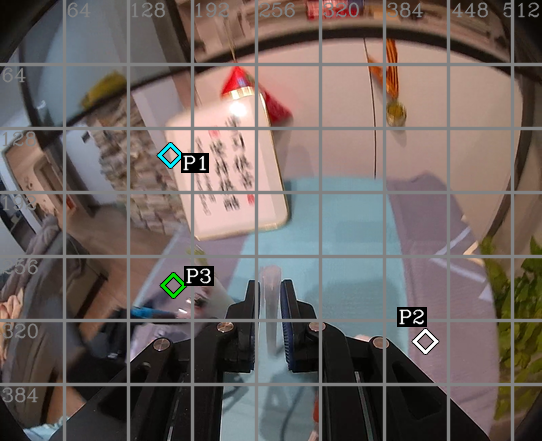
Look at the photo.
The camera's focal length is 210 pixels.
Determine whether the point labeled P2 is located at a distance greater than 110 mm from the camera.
Yes.
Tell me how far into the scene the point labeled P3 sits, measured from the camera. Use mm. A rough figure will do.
326 mm.
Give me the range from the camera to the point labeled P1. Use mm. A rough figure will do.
343 mm.
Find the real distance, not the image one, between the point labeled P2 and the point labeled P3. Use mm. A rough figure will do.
383 mm.
